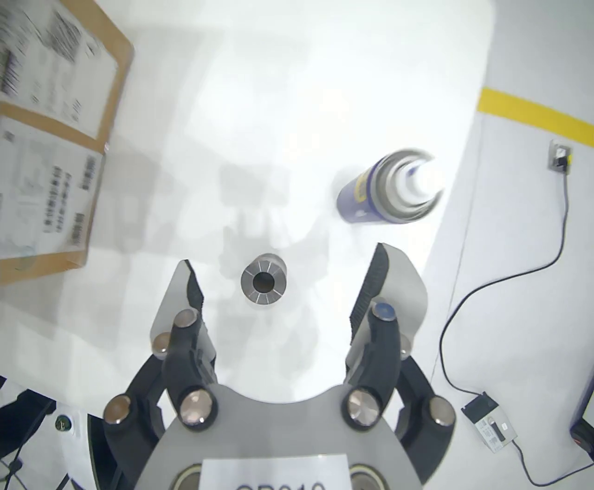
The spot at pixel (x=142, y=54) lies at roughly 212 millimetres from the camera.
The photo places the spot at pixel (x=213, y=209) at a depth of 231 millimetres.
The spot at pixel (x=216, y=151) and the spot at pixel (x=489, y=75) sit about 1107 millimetres from each other.
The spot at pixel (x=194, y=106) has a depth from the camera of 218 millimetres.
